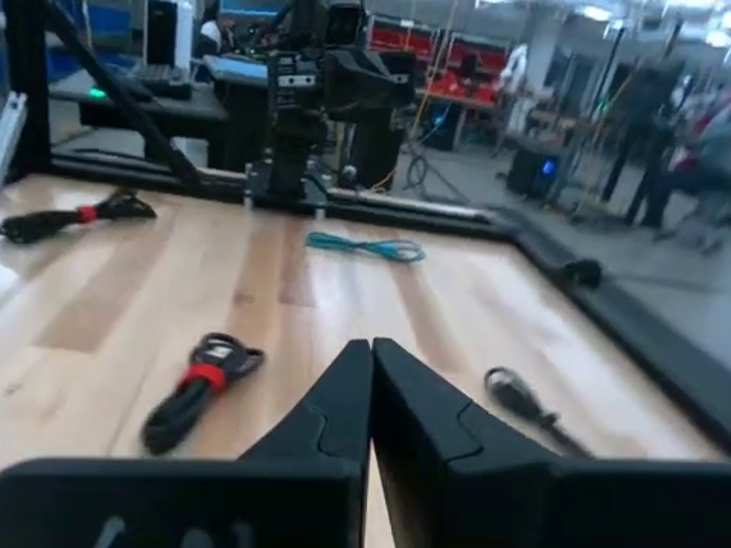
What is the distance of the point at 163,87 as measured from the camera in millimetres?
1047

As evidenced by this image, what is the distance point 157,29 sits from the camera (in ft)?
5.371

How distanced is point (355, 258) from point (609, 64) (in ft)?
16.506

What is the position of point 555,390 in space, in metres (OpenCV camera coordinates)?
(0.166, 0.103, 0.450)

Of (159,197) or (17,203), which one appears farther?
(159,197)

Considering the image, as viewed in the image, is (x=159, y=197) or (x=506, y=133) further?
(x=506, y=133)

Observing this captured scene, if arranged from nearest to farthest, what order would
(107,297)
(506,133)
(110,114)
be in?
(107,297) → (110,114) → (506,133)

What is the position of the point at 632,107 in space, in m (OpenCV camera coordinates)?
(2.437, -1.532, 4.705)

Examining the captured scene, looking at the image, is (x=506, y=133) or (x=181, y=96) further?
(x=506, y=133)

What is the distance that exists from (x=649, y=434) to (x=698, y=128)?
16.646 feet

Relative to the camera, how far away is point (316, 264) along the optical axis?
579mm

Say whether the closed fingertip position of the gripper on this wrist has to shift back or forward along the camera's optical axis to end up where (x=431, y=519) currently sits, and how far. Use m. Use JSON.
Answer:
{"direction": "back", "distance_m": 0.045}

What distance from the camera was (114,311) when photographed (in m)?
0.405

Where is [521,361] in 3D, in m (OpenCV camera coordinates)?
(0.147, 0.084, 0.483)

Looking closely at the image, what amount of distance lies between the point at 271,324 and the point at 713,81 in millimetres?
5264

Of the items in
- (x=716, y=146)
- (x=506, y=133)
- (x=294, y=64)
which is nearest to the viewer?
(x=294, y=64)

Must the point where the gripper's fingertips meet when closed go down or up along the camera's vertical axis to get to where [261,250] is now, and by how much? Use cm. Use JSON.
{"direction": "up", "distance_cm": 4.7}

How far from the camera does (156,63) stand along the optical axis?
1683 mm

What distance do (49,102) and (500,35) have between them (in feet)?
16.243

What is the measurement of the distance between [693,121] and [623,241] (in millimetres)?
1228

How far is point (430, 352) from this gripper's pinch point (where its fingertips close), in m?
0.359

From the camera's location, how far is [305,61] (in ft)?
1.749

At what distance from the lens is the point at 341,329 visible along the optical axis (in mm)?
461

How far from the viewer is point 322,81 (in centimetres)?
54.4

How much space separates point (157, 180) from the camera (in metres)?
0.685

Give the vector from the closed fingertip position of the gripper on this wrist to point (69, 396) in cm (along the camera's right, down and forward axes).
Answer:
(-19.7, 6.3, 19.8)

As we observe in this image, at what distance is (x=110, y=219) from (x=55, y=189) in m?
0.123
